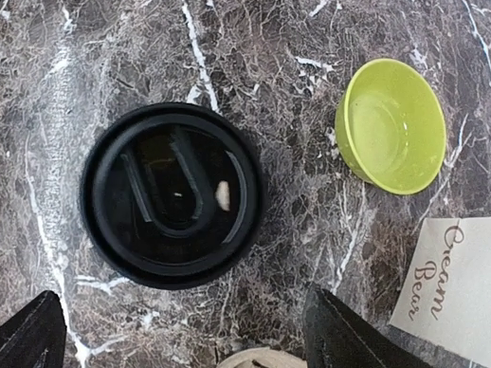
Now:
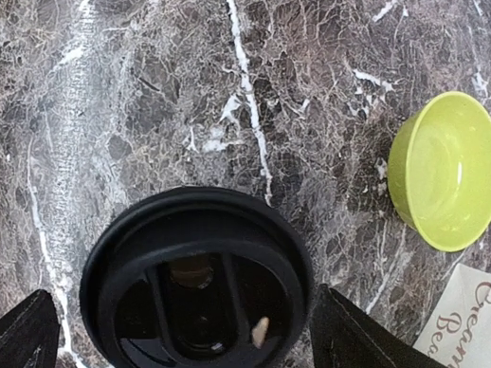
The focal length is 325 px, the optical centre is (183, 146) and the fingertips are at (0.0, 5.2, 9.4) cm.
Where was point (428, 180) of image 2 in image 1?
[378, 142]
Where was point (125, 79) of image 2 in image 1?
[105, 80]
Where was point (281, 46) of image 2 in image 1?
[231, 43]
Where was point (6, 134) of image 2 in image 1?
[5, 134]
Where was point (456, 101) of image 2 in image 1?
[386, 67]
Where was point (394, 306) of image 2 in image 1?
[369, 262]
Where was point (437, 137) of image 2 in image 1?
[378, 102]
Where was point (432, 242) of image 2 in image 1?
[390, 189]
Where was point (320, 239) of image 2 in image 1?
[285, 201]
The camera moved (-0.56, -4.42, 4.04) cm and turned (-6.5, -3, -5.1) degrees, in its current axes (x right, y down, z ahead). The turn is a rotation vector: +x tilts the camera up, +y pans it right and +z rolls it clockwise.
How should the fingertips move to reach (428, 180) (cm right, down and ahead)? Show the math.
Match in image 1: (378, 142)
Lens distortion: too large to triangulate
Depth by eye ≈ 20.9 cm
Right of the camera ≈ 19.7 cm
Down from the camera ≈ 2.7 cm
From the fingertips = (right, down, depth) − fingertips = (19.7, 2.7, 20.9) − (0.0, 5.2, 9.4) = (19.7, -2.5, 11.5) cm
Is that point where the fingertips would close? no
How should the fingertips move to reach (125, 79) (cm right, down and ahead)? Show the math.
Match in image 1: (105, 80)
Lens distortion: small
Corrected for the turn = (105, 80) rotated by (6.5, 3, 5.1) degrees = (129, 35)
Shift in y = 35 − 79 = -44 px
Pixels from centre = 35 − 146 = -111 px
Depth = (focal length × move down − pixels from centre × move ahead) / shift = (325 × (-4.42) − (-111) × 4.04) / (-44) = (-1436.5 − (-448.44)) / (-44) = -988.06 / (-44) = 22.5 cm
Right of the camera ≈ -4.1 cm
Down from the camera ≈ -4.8 cm
From the fingertips = (right, down, depth) − fingertips = (-4.1, -4.8, 22.5) − (0.0, 5.2, 9.4) = (-4.1, -10.0, 13.1) cm
Is that point where the fingertips would close? no
